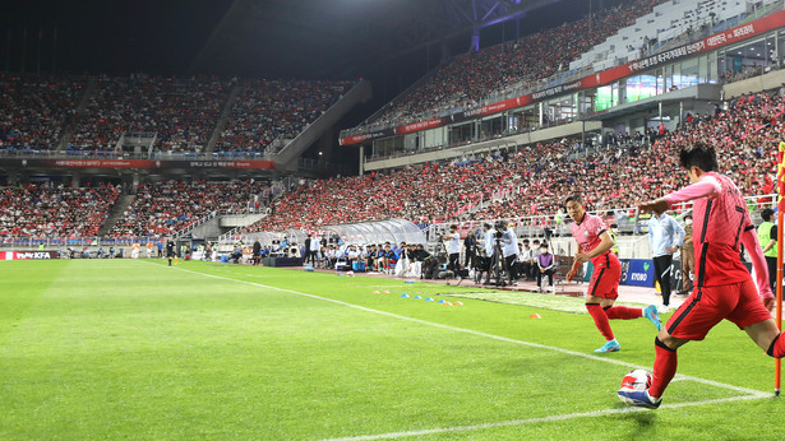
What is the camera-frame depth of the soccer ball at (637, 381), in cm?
503.1
